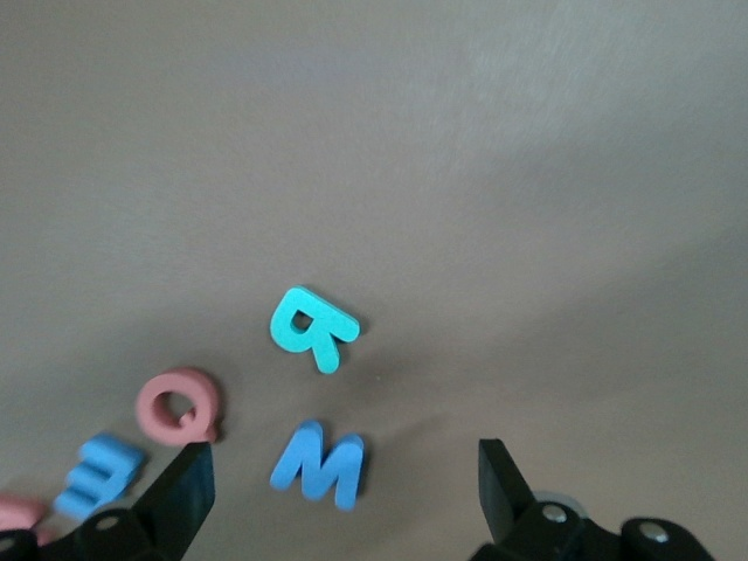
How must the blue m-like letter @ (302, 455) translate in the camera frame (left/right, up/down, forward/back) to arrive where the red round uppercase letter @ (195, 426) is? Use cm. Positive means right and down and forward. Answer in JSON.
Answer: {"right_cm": -4.6, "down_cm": -1.1, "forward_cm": 0.2}
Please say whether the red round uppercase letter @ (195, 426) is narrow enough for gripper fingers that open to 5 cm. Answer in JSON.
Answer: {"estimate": true}
